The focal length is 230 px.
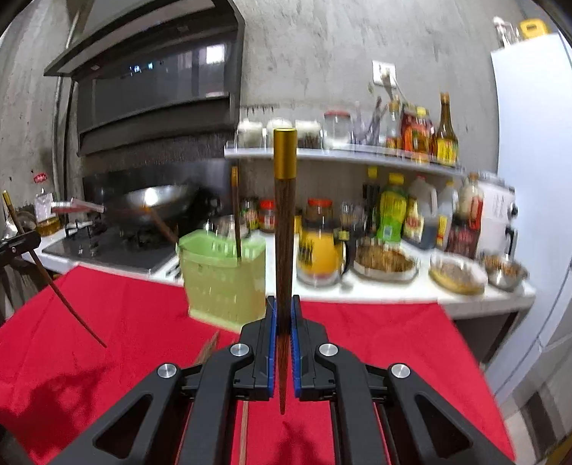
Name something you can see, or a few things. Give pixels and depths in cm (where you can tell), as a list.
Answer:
- like chopstick (284,221)
- white counter (412,294): 46.8 cm
- yellow jug (317,252): 46.4 cm

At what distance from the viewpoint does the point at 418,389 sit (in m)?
0.049

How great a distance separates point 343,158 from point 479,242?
515 millimetres

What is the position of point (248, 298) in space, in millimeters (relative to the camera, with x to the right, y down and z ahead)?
(-58, 100, 345)

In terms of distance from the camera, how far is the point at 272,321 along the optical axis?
95mm

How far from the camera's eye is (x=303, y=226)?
0.493m

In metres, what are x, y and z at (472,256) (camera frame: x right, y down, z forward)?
(0.591, 0.065, 0.566)

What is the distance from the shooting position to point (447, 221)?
66.1cm

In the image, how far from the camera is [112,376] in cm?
22.2

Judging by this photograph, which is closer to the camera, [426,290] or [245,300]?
[245,300]

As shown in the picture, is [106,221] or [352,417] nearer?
[352,417]

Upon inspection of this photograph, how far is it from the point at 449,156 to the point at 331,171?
417 mm

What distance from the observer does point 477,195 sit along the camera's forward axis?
0.530 meters

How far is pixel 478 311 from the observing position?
17.04 inches

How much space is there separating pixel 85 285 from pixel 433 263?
90.4cm

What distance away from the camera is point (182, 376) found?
60mm

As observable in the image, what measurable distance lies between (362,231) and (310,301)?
410 millimetres

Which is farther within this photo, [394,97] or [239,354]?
[394,97]
